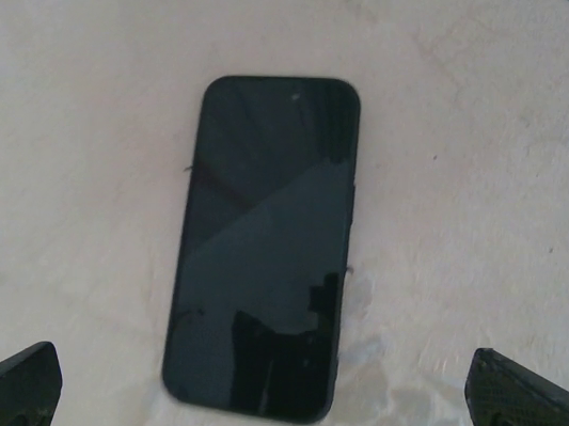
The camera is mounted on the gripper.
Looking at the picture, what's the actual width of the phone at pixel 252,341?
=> 7.4 centimeters.
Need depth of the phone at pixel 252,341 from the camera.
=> 17.8 centimeters.
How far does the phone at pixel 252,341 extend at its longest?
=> 15.0 centimeters.
